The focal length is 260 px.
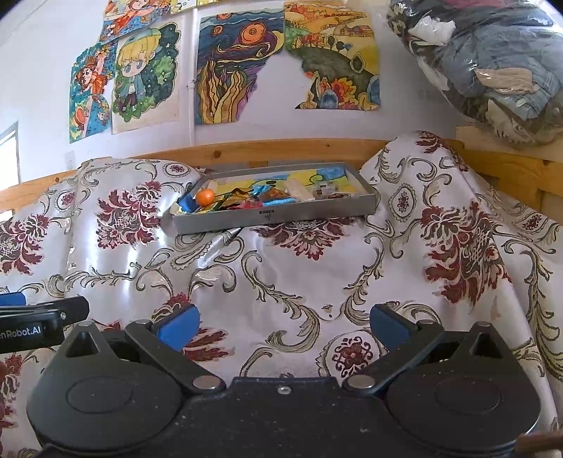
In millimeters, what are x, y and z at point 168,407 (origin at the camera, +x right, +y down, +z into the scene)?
(-25, 35, 44)

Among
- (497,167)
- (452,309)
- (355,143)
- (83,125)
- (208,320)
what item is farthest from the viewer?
(83,125)

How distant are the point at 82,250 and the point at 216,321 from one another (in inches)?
10.15

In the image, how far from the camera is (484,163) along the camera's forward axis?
1.521ft

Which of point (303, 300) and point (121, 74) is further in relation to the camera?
point (121, 74)

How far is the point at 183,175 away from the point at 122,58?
22.13 inches

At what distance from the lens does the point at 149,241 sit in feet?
1.397

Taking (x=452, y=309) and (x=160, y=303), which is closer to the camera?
(x=452, y=309)

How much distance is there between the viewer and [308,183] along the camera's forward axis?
0.601m

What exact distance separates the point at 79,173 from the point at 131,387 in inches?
26.11

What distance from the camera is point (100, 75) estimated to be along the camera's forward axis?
24.23 inches

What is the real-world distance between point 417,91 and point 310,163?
16.04 inches

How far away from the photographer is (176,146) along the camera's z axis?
2.305 feet

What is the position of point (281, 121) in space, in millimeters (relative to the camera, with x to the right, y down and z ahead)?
(-8, -332, 672)

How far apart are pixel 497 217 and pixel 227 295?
0.389 metres

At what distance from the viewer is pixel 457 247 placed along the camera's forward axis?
0.891 feet

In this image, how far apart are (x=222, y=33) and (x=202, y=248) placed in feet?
2.180

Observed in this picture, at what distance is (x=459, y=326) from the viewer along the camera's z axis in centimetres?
20.4

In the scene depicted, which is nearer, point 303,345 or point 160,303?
point 303,345

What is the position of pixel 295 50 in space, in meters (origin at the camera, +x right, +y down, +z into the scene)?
(0.030, -0.537, 0.594)

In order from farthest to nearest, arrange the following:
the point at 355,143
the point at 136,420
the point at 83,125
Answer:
1. the point at 83,125
2. the point at 355,143
3. the point at 136,420

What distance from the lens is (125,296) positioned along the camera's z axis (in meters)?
0.316

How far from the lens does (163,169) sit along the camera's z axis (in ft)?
1.792
